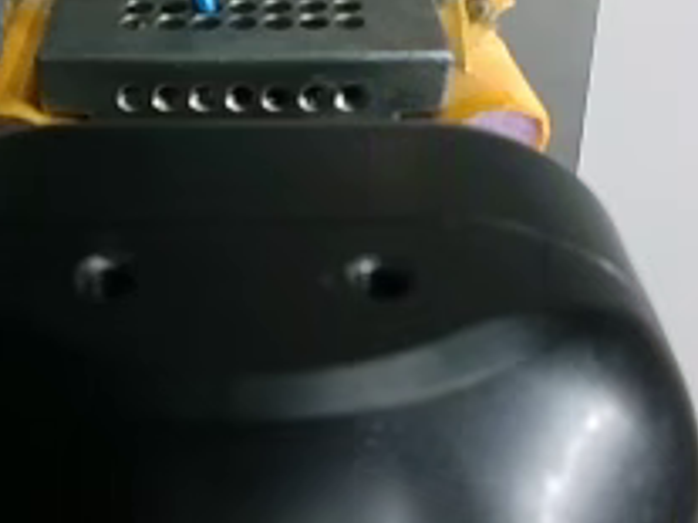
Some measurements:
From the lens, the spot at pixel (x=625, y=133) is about 56.7 cm away.
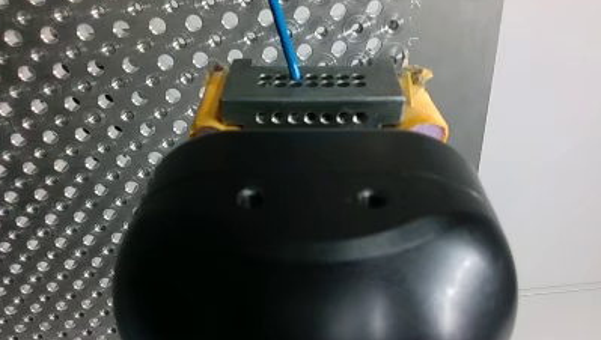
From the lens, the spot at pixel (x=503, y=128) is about 52.9 cm away.
